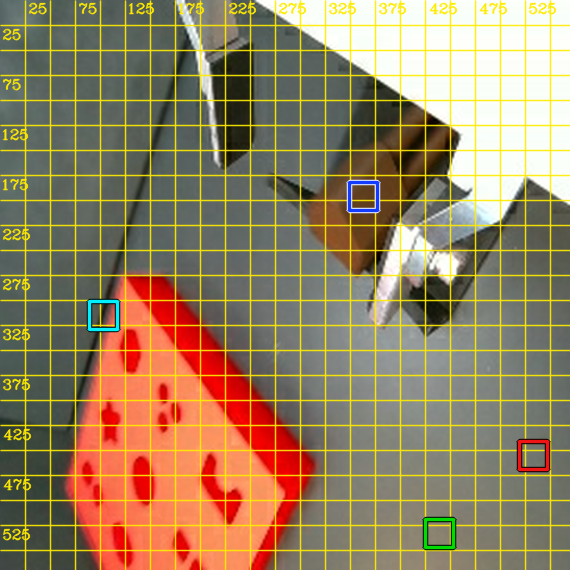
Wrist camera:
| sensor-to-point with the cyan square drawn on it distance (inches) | 18.2 |
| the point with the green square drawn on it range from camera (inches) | 9.4 |
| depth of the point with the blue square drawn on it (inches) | 7.2 |
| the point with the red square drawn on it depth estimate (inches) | 8.3 |
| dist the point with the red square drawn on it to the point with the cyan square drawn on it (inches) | 18.3 |
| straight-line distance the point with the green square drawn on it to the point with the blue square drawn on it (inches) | 7.3 |
